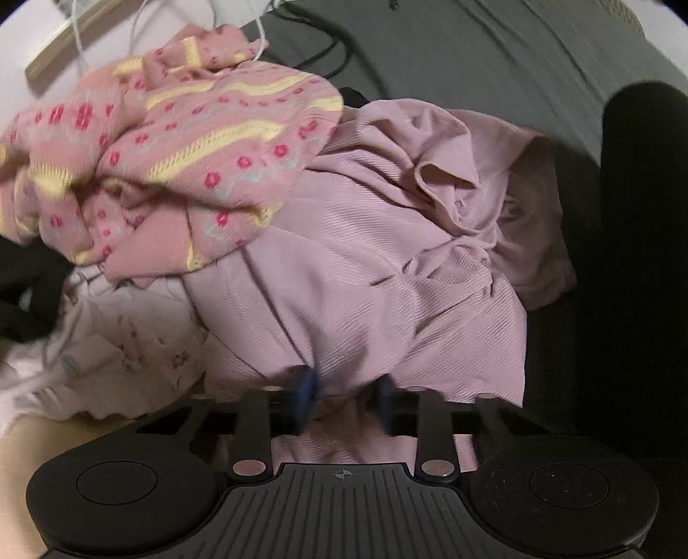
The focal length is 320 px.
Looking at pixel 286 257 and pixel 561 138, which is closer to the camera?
pixel 286 257

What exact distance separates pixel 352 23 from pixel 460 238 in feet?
1.011

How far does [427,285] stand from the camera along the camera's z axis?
0.483ft

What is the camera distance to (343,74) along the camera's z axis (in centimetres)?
25.0

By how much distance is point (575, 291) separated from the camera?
197 millimetres

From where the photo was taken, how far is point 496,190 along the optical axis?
174 mm

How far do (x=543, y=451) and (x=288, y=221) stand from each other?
0.130 metres

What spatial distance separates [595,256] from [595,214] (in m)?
0.042

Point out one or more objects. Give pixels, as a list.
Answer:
- dusty-pink knit (181, 155)
- ribbed lilac-pink garment (366, 267)

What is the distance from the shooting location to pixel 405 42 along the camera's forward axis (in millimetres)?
258

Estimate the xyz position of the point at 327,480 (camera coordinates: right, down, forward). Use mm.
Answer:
(-4, 37, 59)

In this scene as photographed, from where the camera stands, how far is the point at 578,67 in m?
0.258

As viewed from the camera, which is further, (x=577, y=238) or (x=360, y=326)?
(x=577, y=238)

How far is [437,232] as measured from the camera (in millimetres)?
157

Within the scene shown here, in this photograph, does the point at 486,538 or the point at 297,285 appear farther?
the point at 297,285

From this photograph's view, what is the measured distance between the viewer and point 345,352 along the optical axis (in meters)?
0.129

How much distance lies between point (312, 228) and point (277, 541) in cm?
12.3

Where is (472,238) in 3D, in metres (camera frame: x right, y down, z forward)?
(0.066, -0.033, 0.162)
